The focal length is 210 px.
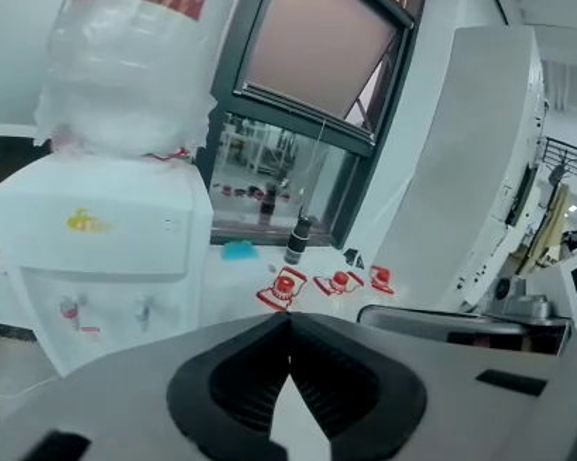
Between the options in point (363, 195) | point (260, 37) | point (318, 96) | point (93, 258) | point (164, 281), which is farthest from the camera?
point (363, 195)

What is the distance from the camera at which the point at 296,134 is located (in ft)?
3.329

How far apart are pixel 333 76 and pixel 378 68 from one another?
1.143 ft

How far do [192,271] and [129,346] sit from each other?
24.7 centimetres

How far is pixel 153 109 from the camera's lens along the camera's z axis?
0.232 meters

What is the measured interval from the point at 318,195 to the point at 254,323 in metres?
1.310

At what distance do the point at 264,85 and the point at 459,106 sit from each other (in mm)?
937

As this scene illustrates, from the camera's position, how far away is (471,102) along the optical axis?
0.702 metres

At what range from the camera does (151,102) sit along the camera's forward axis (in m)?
0.223

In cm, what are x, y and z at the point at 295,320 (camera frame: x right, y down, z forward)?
(0.4, 4.5, 10.3)

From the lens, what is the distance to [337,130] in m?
1.011

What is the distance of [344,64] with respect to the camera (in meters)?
0.917

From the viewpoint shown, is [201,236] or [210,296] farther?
[210,296]

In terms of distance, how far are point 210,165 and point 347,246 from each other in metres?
0.990

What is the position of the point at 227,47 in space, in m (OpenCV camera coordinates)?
(-0.219, -0.660, 0.590)

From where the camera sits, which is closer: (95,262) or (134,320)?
(95,262)

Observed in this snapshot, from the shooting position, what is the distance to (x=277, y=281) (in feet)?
2.463

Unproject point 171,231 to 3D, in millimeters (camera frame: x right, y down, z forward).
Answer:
(-148, 4, 250)

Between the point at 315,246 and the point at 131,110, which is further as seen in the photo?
the point at 315,246

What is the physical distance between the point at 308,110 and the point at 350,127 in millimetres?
282

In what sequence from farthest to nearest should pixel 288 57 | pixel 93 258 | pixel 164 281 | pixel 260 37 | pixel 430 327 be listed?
pixel 288 57
pixel 260 37
pixel 164 281
pixel 93 258
pixel 430 327

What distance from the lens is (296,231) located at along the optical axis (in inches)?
40.86

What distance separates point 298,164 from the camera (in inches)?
44.99
